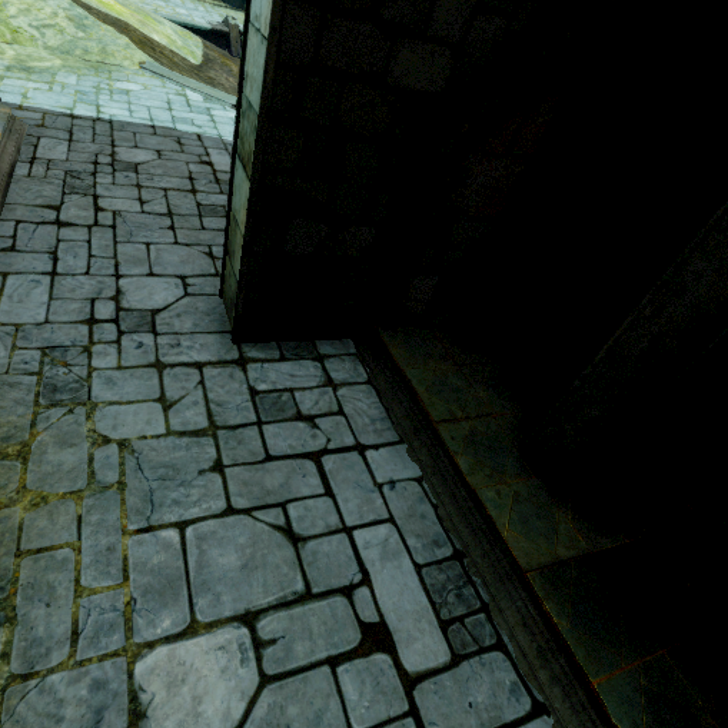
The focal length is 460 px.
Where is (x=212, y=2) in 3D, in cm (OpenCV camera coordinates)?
(-845, -1995, 2467)

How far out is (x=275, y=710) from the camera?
2921 millimetres

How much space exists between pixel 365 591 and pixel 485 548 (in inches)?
46.4

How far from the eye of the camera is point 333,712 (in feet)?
9.89

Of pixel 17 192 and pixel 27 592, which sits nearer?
pixel 27 592

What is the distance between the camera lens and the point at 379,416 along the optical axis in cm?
513

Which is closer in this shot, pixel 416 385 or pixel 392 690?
pixel 392 690

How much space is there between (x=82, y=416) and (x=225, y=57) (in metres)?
19.9

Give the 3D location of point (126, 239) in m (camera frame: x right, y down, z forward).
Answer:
(-3.38, -1.76, 6.22)

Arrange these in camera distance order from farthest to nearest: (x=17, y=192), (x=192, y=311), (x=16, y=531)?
(x=17, y=192), (x=192, y=311), (x=16, y=531)

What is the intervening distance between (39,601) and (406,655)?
8.58 ft

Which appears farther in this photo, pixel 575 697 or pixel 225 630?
pixel 575 697

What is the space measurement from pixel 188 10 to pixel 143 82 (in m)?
13.5

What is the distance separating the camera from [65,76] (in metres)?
10.3

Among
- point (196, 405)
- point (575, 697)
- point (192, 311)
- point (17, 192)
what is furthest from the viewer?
point (17, 192)

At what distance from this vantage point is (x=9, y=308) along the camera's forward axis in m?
4.69

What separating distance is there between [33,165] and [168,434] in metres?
5.93

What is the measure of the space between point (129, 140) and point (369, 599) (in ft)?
30.5

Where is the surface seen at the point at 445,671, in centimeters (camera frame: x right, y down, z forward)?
(58, 226, 342)

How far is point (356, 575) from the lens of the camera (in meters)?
3.74

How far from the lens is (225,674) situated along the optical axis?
2971 millimetres

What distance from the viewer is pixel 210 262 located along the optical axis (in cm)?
639

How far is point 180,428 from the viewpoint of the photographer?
13.9 ft
